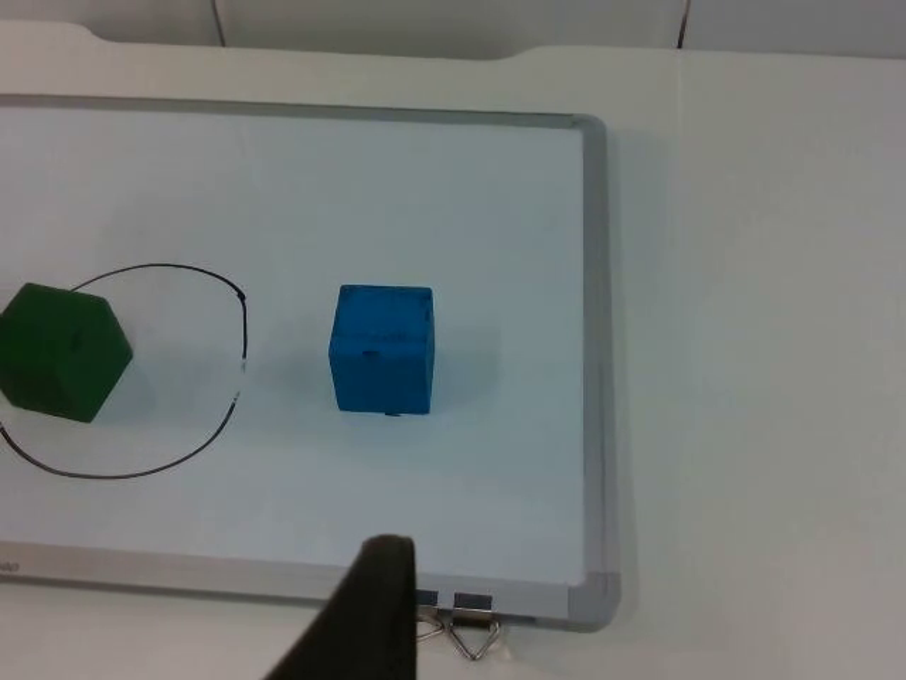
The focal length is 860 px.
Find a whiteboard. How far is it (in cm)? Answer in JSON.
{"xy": [297, 206], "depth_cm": 58.1}
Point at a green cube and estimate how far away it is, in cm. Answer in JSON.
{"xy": [64, 346], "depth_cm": 43.8}
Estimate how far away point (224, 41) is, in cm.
76.9
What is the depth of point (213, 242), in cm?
56.0
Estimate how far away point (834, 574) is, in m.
0.409
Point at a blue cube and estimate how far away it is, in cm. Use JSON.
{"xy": [382, 339], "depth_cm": 43.1}
